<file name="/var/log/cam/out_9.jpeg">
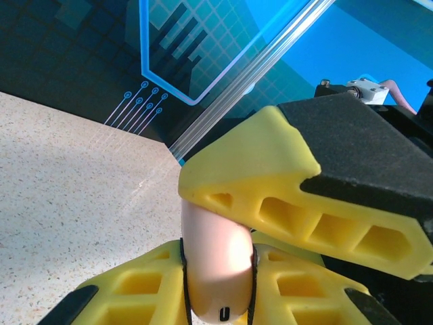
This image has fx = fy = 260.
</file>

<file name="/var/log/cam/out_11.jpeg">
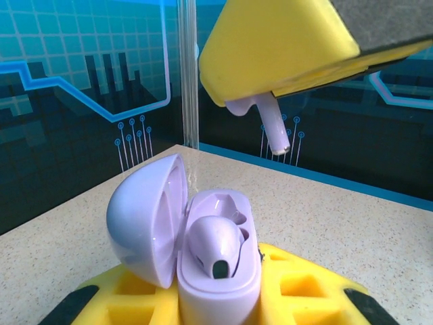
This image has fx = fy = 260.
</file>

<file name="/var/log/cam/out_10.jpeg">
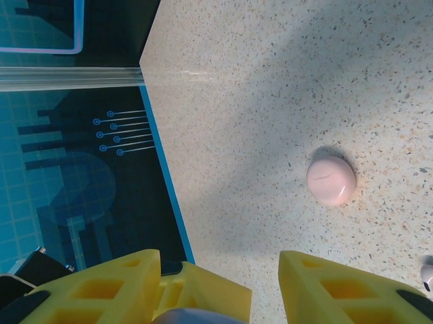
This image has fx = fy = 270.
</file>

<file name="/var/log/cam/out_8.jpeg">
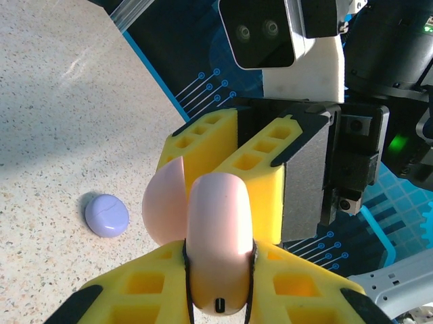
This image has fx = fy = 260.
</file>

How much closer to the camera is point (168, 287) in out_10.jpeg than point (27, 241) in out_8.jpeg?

0.107 meters.

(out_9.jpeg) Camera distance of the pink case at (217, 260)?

Around 0.070 meters.

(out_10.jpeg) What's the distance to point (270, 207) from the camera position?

Around 0.361 meters.

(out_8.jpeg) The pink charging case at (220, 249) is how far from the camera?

Around 0.072 meters.

